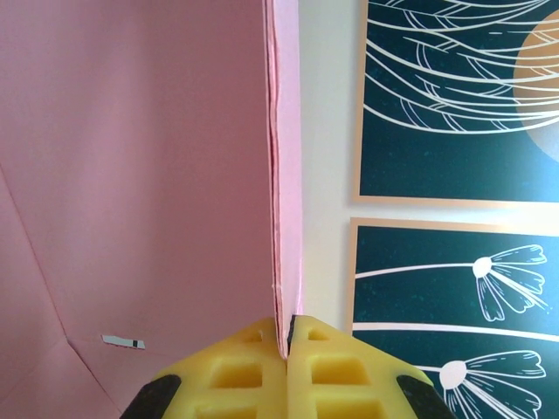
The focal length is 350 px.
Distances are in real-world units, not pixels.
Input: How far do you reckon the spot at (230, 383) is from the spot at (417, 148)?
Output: About 47.3cm.
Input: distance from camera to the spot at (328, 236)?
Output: About 50.2cm.
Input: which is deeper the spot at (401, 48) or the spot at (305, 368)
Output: The spot at (401, 48).
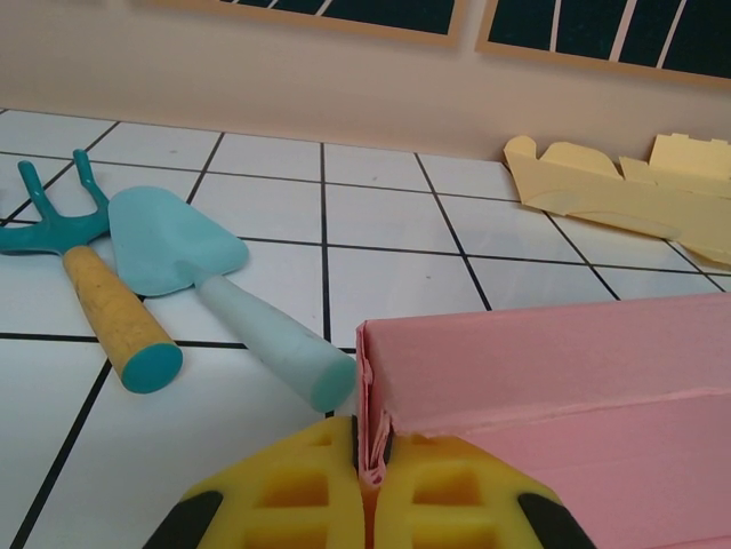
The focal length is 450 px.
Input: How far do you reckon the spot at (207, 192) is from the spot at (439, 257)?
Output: About 18.3cm.
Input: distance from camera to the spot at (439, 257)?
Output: About 31.7cm.
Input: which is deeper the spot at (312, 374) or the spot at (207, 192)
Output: The spot at (207, 192).
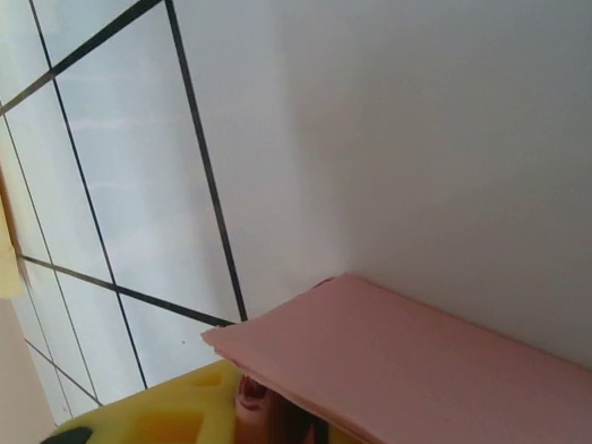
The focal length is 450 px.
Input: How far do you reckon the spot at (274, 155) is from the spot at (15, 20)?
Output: About 17.3cm.
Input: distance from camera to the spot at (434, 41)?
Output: About 7.1cm.
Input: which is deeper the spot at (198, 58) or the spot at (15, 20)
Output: The spot at (15, 20).
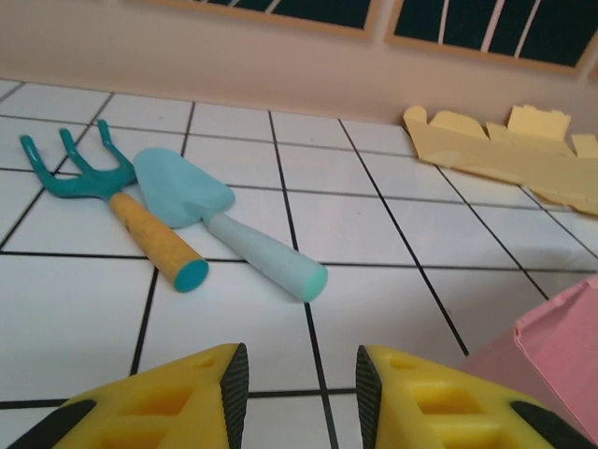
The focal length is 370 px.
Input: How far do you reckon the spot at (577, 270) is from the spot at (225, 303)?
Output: About 31.4cm.
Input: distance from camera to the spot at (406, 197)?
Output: About 38.2cm.
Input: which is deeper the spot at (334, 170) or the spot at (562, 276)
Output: The spot at (334, 170).
